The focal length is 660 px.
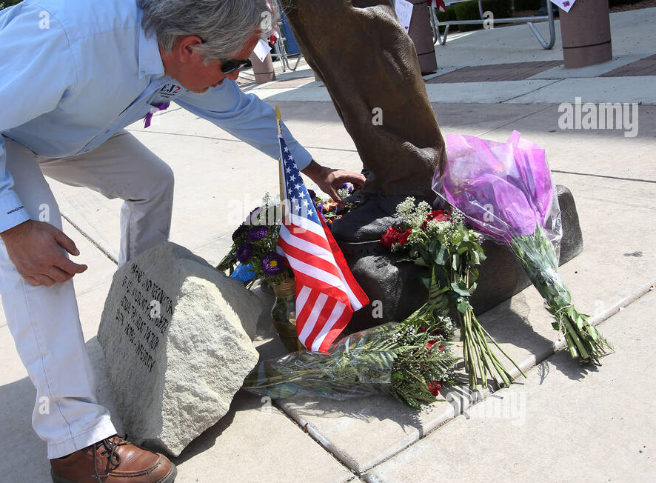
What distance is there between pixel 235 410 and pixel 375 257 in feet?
2.74

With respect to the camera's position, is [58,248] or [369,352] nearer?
[58,248]

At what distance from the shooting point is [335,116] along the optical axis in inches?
297

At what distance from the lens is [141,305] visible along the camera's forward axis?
8.53ft

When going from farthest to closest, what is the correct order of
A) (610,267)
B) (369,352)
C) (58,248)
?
(610,267)
(369,352)
(58,248)

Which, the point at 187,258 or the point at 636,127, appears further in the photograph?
the point at 636,127

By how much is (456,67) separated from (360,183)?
652cm

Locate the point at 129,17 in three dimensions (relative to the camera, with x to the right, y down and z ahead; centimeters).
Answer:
(-65, -74, 212)

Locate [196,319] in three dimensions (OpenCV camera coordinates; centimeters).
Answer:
(-47, 28, 233)

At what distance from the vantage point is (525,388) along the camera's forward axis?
2.33 metres

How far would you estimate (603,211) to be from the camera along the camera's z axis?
3.53 metres

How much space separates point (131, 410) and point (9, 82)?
1284 mm

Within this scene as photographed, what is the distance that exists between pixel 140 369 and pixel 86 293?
1.56m

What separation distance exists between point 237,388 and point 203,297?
35cm

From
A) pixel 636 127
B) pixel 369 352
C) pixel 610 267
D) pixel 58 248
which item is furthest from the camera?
pixel 636 127

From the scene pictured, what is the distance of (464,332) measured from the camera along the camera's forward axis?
8.04 feet

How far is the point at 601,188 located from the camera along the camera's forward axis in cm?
381

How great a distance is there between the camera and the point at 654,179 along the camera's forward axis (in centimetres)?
373

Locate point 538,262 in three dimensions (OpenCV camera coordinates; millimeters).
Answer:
(802, 82, 2612)

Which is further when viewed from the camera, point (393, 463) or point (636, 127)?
point (636, 127)

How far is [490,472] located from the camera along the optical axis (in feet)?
6.43

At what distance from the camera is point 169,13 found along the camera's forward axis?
6.84 feet

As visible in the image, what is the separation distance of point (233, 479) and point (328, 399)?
0.50 metres
